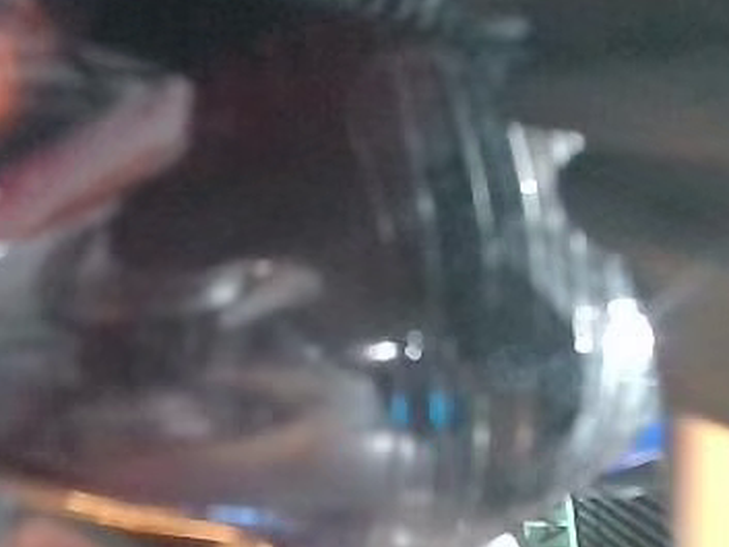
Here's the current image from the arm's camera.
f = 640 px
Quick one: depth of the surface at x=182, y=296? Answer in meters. 0.076 m, roughly.
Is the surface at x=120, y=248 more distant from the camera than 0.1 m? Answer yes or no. No.
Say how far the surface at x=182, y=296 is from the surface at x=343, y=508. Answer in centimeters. 3.4 cm
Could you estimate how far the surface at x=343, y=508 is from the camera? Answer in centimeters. 8.0 cm from the camera.
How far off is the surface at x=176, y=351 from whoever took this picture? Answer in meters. The surface at x=176, y=351 sits about 0.075 m away.
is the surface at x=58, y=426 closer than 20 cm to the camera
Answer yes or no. Yes.
